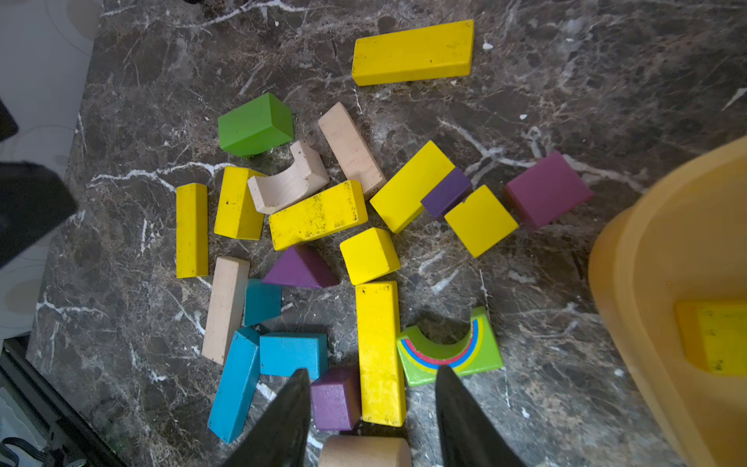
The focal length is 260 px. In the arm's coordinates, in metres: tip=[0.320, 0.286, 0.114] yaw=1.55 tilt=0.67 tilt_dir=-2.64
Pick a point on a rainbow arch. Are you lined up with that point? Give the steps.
Rainbow arch: pixel (449, 352)
Going straight down, the gripper lands at: (425, 321)
Offset right in the image ≈ 0.018 m
Offset up in the image ≈ -0.014 m
Image right, in the arm's axes = (cos(yaw), sin(yaw)) = (cos(1.55), sin(1.55)) = (0.021, 1.000)
Image up, in the arm's axes = (-sin(yaw), cos(yaw)) = (-1.000, 0.021)
Move = offset right · image right + offset up · image up = 0.018 · (0.021, 1.000) + (-0.014) · (-1.000, 0.021) = (0.014, 0.018) m
Target = tip + move = (0.320, 0.286) + (0.014, 0.018) = (0.334, 0.304) m
Distance to move = √(0.014² + 0.018²) = 0.023 m
Lined up (within 0.02 m)? 0.023 ≥ 0.02, so no
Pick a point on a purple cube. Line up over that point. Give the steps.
Purple cube: pixel (335, 399)
Going straight down, the gripper lands at: (425, 321)
Offset right in the image ≈ -0.057 m
Offset up in the image ≈ -0.048 m
Image right, in the arm's axes = (cos(yaw), sin(yaw)) = (cos(1.55), sin(1.55)) = (0.021, 1.000)
Image up, in the arm's axes = (-sin(yaw), cos(yaw)) = (-1.000, 0.021)
Move = offset right · image right + offset up · image up = -0.057 · (0.021, 1.000) + (-0.048) · (-1.000, 0.021) = (0.047, -0.058) m
Target = tip + move = (0.320, 0.286) + (0.047, -0.058) = (0.367, 0.228) m
Distance to move = √(0.047² + (-0.058)²) = 0.075 m
Lined up before the move (within 0.02 m)? 0.075 ≥ 0.02, so no
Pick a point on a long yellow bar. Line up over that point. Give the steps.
Long yellow bar: pixel (380, 352)
Going straight down, the gripper lands at: (425, 321)
Offset right in the image ≈ -0.030 m
Offset up in the image ≈ -0.020 m
Image right, in the arm's axes = (cos(yaw), sin(yaw)) = (cos(1.55), sin(1.55)) = (0.021, 1.000)
Image up, in the arm's axes = (-sin(yaw), cos(yaw)) = (-1.000, 0.021)
Move = offset right · image right + offset up · image up = -0.030 · (0.021, 1.000) + (-0.020) · (-1.000, 0.021) = (0.019, -0.030) m
Target = tip + move = (0.320, 0.286) + (0.019, -0.030) = (0.339, 0.256) m
Distance to move = √(0.019² + (-0.030)²) = 0.036 m
Lined up before the move (within 0.02 m)? 0.036 ≥ 0.02, so no
